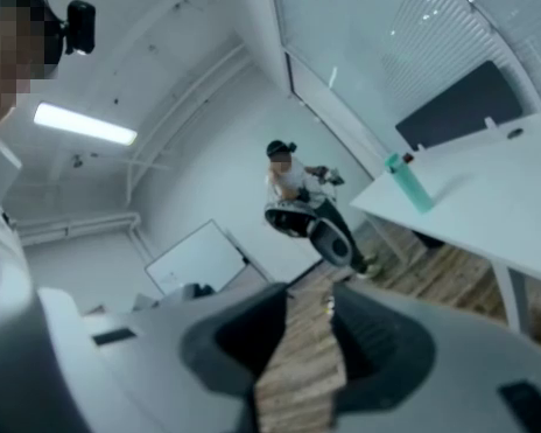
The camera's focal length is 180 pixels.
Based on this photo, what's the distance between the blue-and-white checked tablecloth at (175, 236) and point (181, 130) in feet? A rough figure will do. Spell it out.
can't see any blue-and-white checked tablecloth
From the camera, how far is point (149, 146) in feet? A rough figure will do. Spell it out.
ten feet
